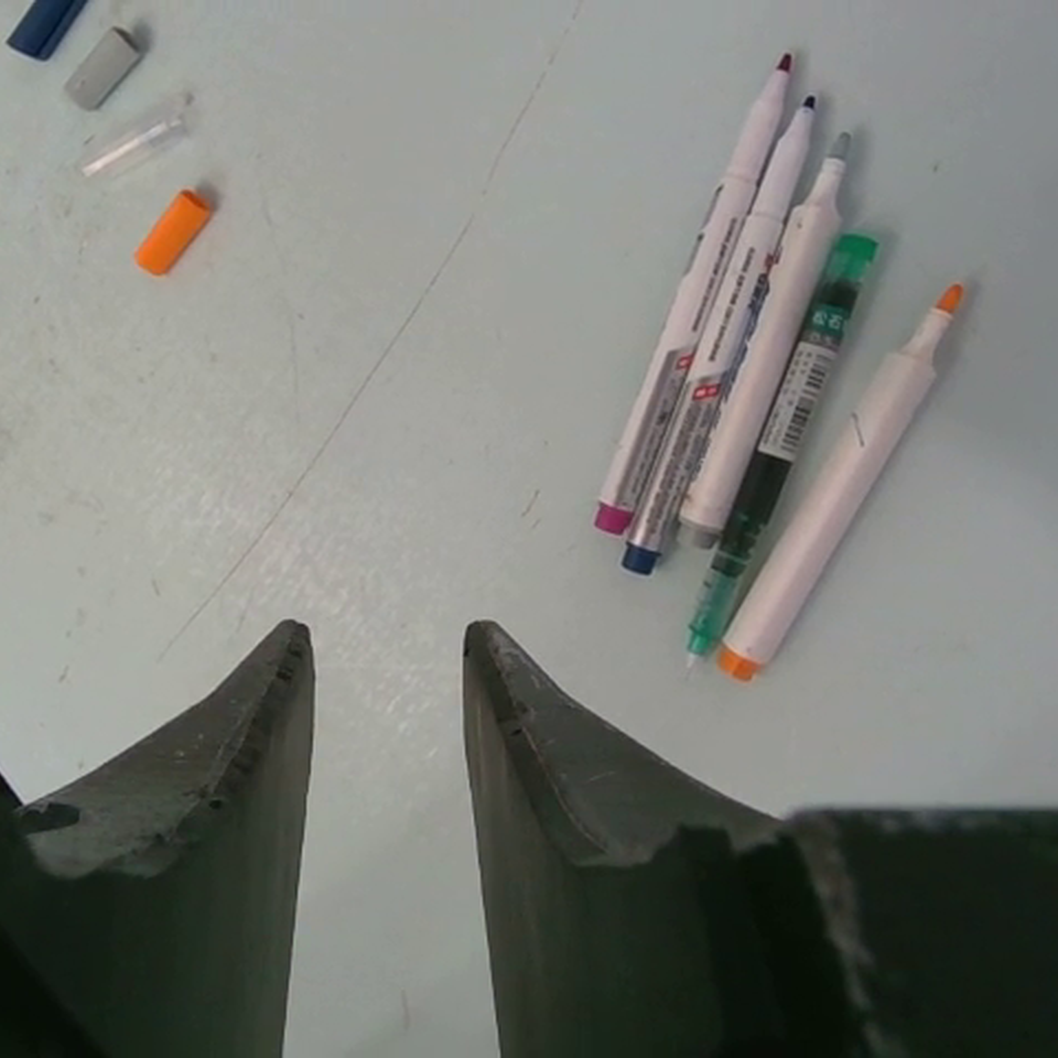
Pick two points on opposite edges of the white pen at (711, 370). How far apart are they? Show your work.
True size ≈ 13.1 cm
Edge pixels: (638, 571), (812, 97)
Apparent size = √((812 - 638)² + (571 - 97)²) = 505 px
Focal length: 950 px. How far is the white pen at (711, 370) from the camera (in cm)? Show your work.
Distance = focal length · true size / apparent size = 950 · 13.1 / 505 = 24.6 cm
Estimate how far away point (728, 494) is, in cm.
25.2
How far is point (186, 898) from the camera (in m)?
0.060
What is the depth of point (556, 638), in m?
0.284
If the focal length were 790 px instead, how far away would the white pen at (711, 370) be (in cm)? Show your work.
Distance = focal length · true size / apparent size = 790 · 13.1 / 505 = 20.5 cm
